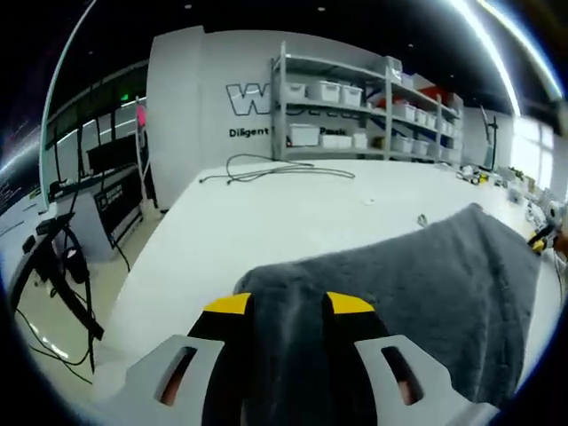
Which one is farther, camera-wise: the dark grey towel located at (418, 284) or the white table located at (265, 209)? the white table
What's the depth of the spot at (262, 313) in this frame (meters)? 0.141 m
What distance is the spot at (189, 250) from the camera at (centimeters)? 25.0 cm
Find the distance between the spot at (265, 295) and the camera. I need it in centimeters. 15.8 cm
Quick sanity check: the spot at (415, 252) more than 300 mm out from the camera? no
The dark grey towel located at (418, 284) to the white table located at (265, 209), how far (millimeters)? 308 mm
